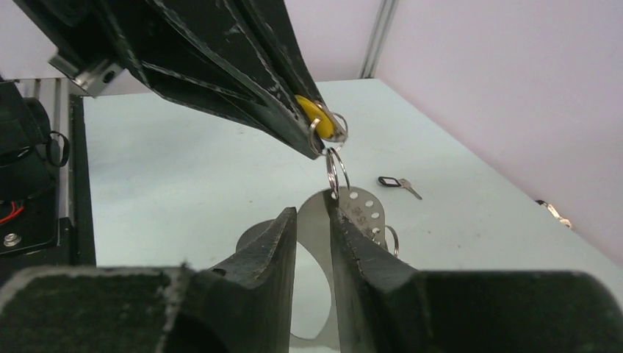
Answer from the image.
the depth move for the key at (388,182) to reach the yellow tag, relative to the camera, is closer
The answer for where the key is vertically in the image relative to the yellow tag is down.
